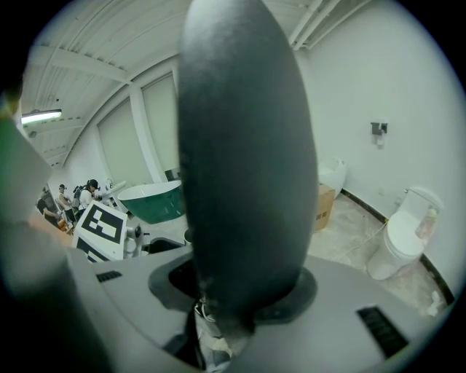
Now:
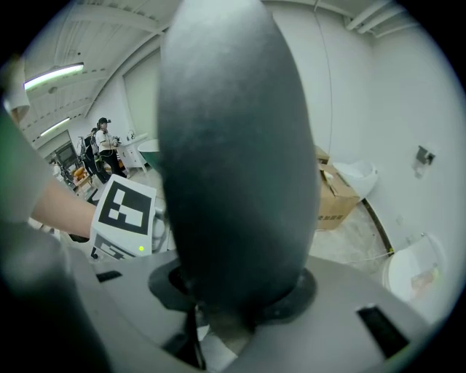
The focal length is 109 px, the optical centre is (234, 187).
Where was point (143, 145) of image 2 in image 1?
[122, 193]
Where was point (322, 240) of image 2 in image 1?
[318, 240]
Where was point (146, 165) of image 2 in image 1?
[128, 213]
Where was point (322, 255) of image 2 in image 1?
[322, 253]
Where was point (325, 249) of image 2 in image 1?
[324, 248]
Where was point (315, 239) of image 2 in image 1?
[310, 242]
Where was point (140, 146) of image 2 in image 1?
[120, 194]
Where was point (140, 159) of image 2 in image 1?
[121, 208]
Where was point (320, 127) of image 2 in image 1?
hidden
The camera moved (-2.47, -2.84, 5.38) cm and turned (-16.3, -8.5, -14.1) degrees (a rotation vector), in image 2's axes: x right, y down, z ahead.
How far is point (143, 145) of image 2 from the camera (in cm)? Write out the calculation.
In image 1: (122, 193)
Lens distortion: too large to triangulate
Depth by eye ≈ 154.9 cm
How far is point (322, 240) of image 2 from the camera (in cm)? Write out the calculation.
In image 1: (318, 240)
Lens distortion: too large to triangulate
Depth by eye ≈ 82.5 cm
